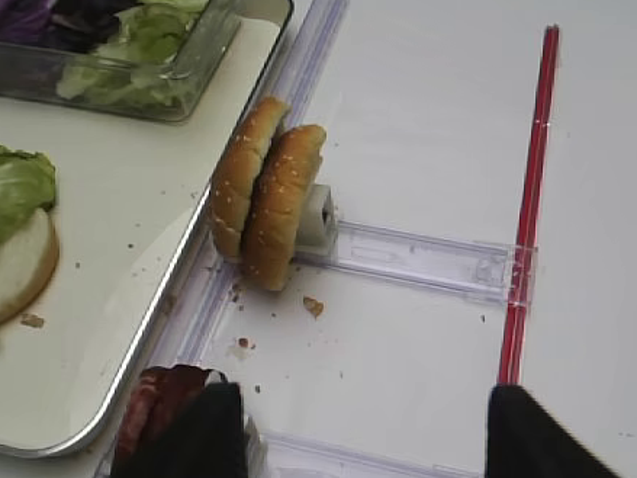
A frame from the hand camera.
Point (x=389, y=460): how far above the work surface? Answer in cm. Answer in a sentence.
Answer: Measured up from the work surface, point (x=389, y=460) is at 0.0 centimeters.
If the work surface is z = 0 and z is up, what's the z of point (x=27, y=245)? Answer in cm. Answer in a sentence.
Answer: Relative to the work surface, the height of point (x=27, y=245) is 1.7 centimeters.
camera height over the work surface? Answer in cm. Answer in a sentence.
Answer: The lens's height over the work surface is 33.4 centimeters.
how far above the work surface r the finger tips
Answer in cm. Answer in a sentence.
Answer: The tool tip's height over the work surface is 21.9 centimeters.
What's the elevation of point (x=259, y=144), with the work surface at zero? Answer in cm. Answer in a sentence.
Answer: Measured up from the work surface, point (x=259, y=144) is at 9.1 centimeters.
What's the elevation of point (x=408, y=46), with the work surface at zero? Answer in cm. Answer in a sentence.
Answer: Relative to the work surface, the height of point (x=408, y=46) is 0.0 centimeters.
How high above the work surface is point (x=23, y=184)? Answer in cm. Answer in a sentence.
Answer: Measured up from the work surface, point (x=23, y=184) is at 3.1 centimeters.
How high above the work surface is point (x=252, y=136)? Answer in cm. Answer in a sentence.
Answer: Relative to the work surface, the height of point (x=252, y=136) is 9.2 centimeters.
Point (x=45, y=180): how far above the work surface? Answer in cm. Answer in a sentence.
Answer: Relative to the work surface, the height of point (x=45, y=180) is 1.9 centimeters.
